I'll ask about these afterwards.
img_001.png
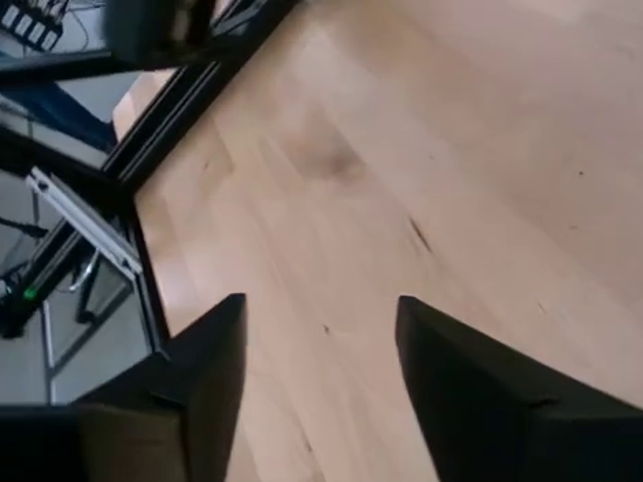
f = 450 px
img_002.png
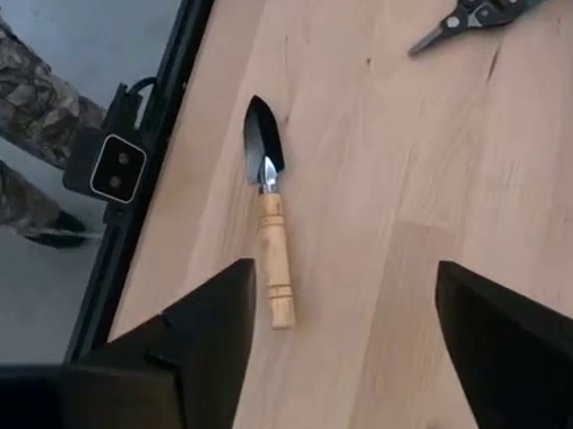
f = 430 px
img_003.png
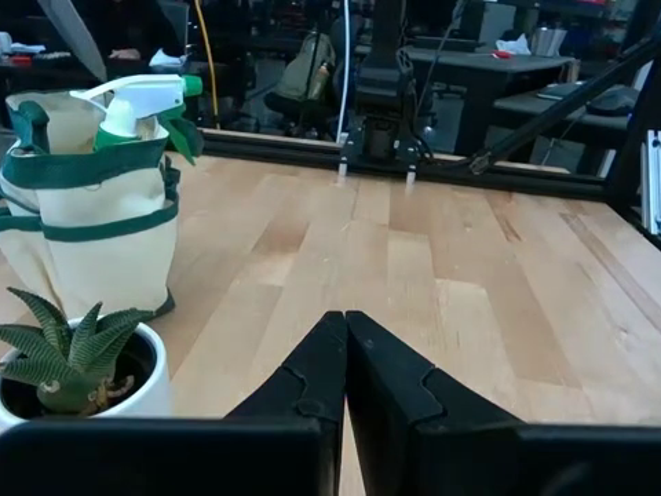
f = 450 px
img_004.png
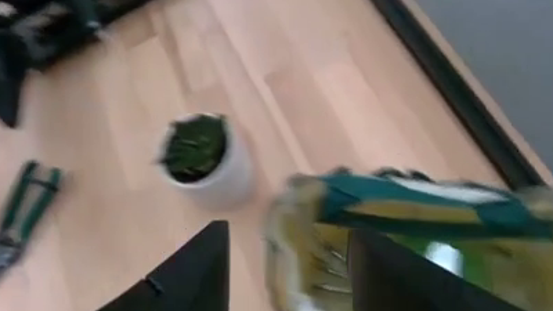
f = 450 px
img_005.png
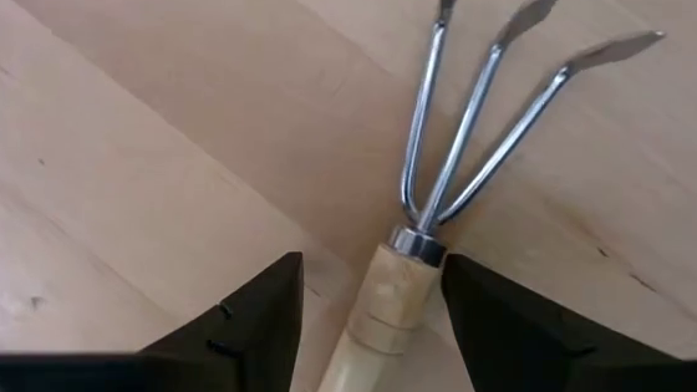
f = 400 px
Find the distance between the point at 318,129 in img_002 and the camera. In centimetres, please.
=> 31 cm.
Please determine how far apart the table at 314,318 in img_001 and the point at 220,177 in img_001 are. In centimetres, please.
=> 19 cm.
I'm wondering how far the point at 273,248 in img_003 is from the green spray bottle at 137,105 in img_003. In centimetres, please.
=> 21 cm.
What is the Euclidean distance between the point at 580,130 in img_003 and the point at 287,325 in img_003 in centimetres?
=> 99 cm.
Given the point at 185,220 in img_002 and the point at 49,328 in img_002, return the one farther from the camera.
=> The point at 49,328 in img_002.
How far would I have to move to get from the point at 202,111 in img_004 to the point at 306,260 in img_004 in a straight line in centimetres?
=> 28 cm.
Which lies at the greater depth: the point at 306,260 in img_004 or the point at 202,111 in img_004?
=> The point at 202,111 in img_004.
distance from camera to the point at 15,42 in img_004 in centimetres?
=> 37 cm.
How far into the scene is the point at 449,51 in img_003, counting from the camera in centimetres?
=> 132 cm.
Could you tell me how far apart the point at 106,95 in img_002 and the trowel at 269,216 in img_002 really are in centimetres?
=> 130 cm.
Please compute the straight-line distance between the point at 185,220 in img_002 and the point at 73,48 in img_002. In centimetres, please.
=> 143 cm.
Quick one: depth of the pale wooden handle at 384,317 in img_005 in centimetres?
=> 10 cm.
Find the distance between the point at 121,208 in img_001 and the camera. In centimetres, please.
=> 50 cm.
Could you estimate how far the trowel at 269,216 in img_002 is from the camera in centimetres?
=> 30 cm.
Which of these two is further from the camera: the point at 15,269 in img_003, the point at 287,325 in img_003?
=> The point at 287,325 in img_003.
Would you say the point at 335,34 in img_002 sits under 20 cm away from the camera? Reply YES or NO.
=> NO.
